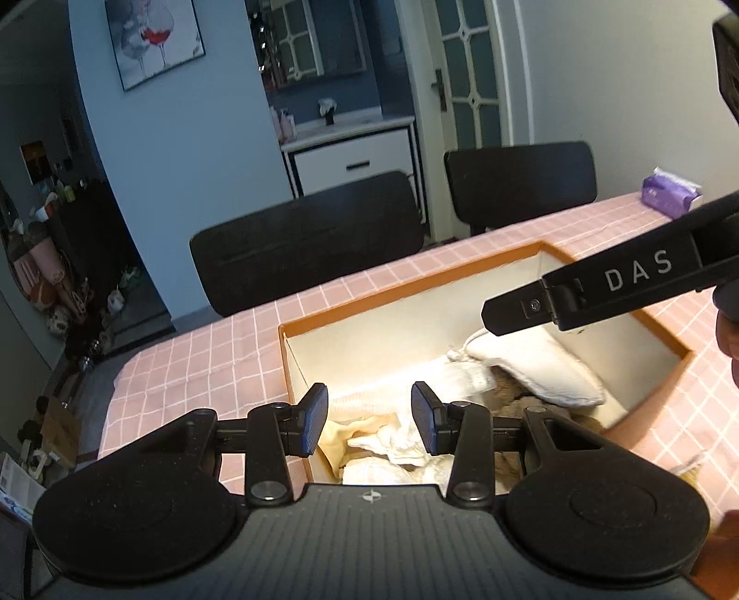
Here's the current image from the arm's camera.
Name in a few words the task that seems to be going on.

Handling items in a box

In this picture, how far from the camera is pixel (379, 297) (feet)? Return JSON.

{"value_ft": 1.0}

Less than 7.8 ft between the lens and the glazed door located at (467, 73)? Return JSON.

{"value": true}

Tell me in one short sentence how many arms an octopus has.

An octopus has eight arms.

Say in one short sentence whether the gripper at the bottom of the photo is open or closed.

The gripper is open.

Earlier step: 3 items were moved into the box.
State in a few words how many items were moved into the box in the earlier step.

3 items

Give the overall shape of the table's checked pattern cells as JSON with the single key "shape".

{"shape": "square"}

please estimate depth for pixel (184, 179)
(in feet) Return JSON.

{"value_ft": 4.7}

